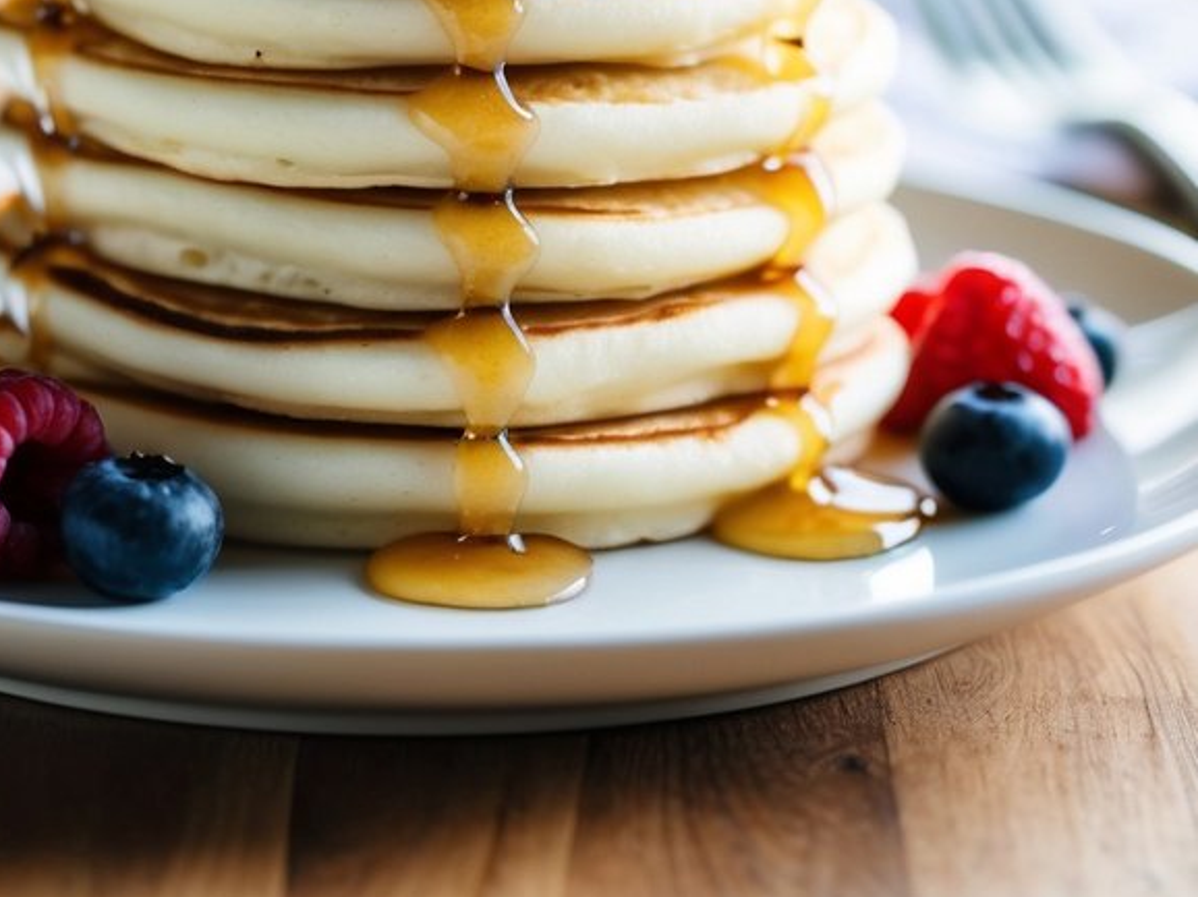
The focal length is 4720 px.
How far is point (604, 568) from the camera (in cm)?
51.1
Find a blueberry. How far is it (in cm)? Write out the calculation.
Pixel: (141, 527)
Edge pixels: (65, 521), (224, 531)
Size in pixels = sqrt((224 - 65)^2 + (531 - 521)^2) = 159 px
True size: about 1.7 cm
Depth = focal length * true size / size in pixels = 4720 * 1.7 / 159 = 50.5 cm
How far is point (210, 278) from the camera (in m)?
0.528
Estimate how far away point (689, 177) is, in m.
0.526
